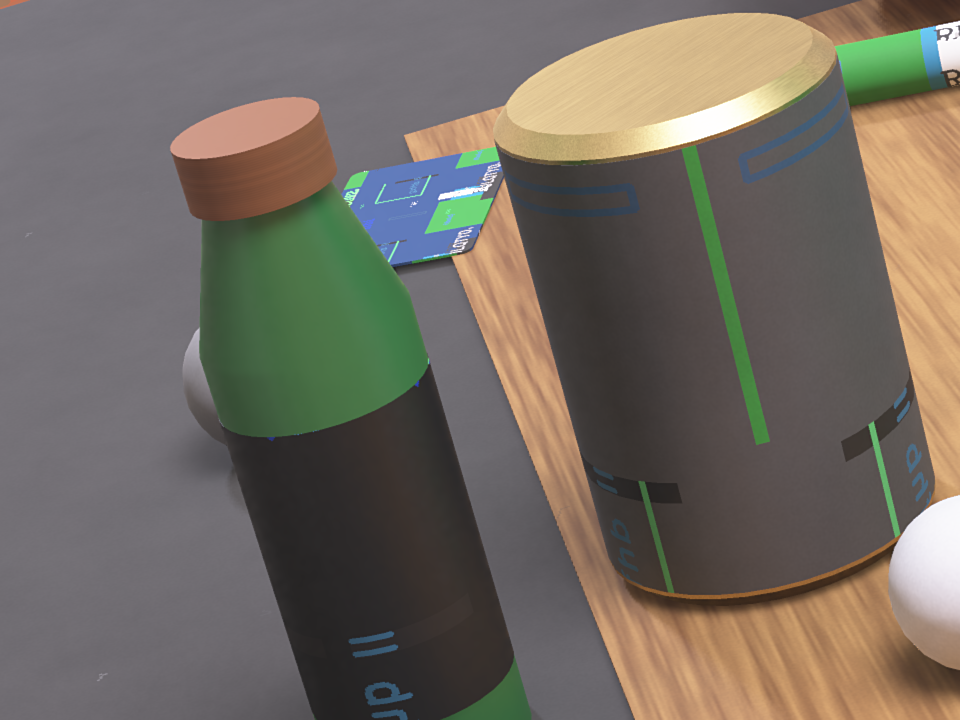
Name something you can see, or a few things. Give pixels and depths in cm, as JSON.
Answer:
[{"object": "bottle", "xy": [339, 432], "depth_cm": 64.7}]

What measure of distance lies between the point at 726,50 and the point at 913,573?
4.88 inches

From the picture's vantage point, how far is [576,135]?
26.62 inches

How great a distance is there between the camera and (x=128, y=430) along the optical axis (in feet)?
2.96

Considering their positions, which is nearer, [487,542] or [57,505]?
[487,542]

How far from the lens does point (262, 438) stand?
651mm

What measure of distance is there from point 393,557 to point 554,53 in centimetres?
47.8

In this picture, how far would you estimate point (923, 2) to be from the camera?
3.461 ft

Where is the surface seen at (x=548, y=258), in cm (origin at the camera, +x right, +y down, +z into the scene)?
(1.4, -2.1, 69.4)

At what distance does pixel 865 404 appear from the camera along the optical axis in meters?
0.70

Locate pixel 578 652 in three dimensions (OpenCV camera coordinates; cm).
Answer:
(2.1, 6.3, 71.6)

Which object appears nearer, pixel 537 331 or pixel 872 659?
pixel 872 659

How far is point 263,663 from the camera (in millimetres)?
750

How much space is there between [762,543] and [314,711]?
0.329 ft

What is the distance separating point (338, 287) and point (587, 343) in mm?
74

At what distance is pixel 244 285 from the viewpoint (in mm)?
642

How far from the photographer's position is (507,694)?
68.2cm

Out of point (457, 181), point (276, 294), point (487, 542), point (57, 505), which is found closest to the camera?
point (276, 294)
